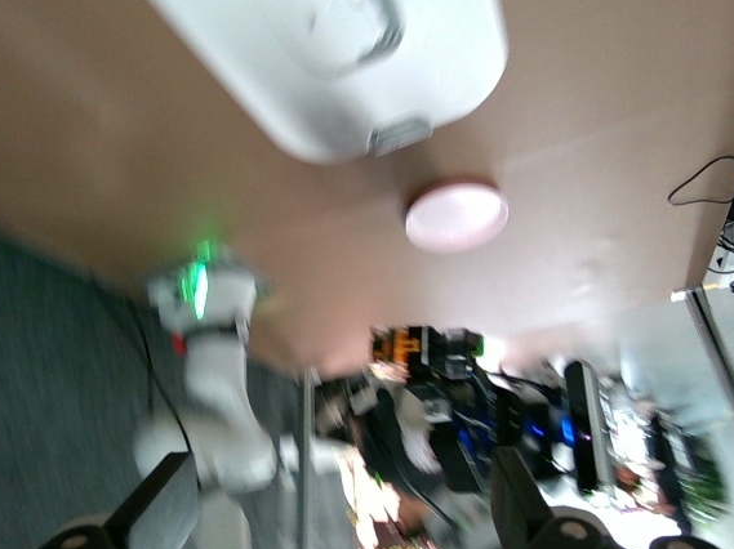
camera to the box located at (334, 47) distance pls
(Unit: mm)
423 mm

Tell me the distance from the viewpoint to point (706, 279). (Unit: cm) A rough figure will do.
124 cm

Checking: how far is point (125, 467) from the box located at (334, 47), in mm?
949 mm

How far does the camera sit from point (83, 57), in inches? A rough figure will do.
23 in

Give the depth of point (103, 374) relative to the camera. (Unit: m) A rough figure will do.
1.02 m

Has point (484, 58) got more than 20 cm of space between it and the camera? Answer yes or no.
Yes

